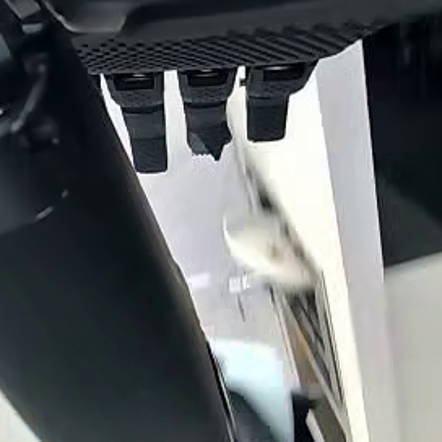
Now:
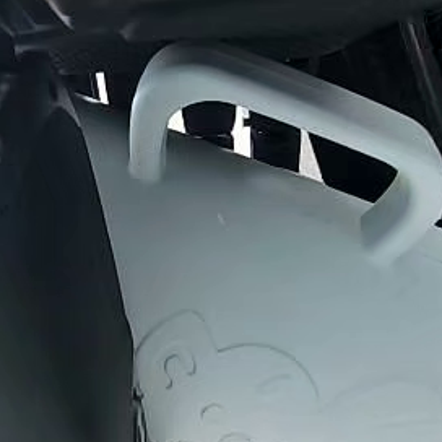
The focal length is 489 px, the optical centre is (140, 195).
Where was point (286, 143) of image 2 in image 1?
moved
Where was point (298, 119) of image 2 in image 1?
moved
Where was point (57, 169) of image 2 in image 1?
on the gripper
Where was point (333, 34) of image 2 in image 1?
on the gripper
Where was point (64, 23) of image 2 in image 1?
on the gripper
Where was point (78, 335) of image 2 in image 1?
on the gripper
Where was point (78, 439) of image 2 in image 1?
on the gripper
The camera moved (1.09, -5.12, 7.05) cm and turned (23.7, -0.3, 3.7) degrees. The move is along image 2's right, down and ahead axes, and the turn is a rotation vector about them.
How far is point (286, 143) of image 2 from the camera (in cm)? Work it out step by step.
Same point in image 1: it moved, so can't triangulate
Depth by eye: about 14.2 cm
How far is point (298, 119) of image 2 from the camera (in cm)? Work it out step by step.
Same point in image 1: it moved, so can't triangulate
Depth by eye: about 8.1 cm
